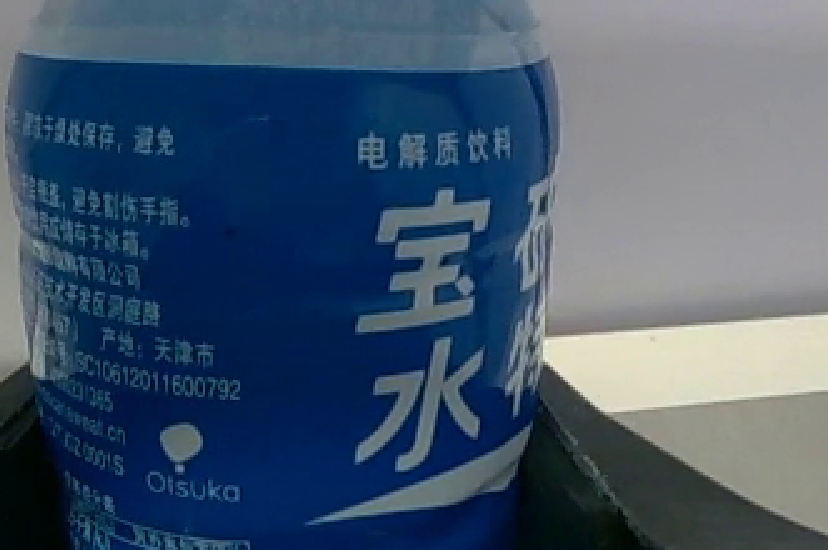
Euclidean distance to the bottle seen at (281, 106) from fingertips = 74 millimeters.
